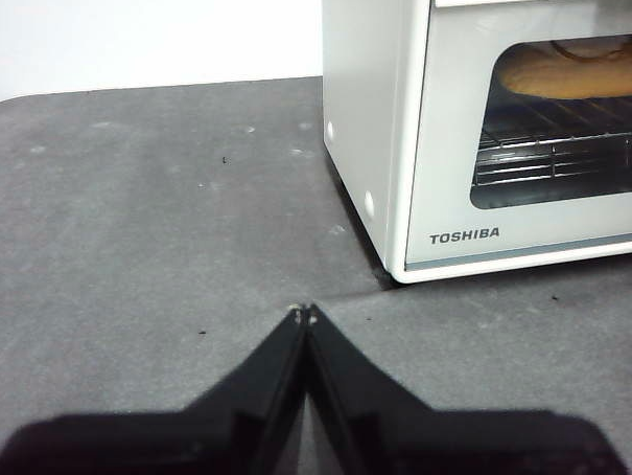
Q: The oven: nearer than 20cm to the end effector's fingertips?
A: yes
